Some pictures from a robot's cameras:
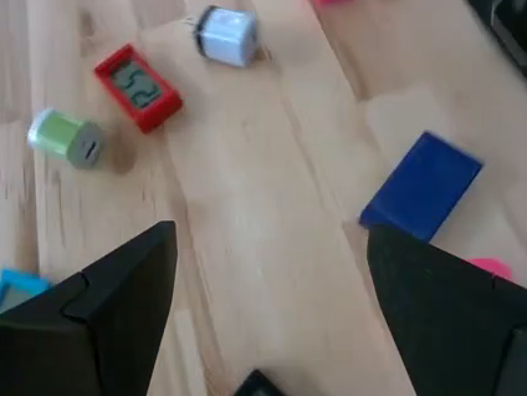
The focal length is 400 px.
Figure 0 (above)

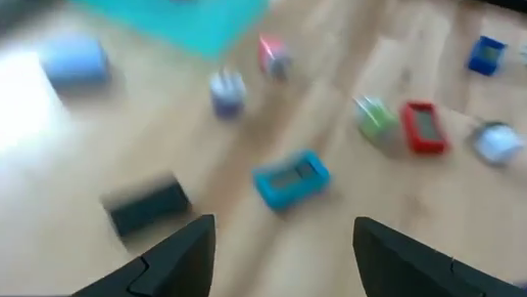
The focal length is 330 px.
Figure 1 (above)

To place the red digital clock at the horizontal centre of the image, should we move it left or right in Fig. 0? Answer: right
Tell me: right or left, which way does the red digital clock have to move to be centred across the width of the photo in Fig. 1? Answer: left
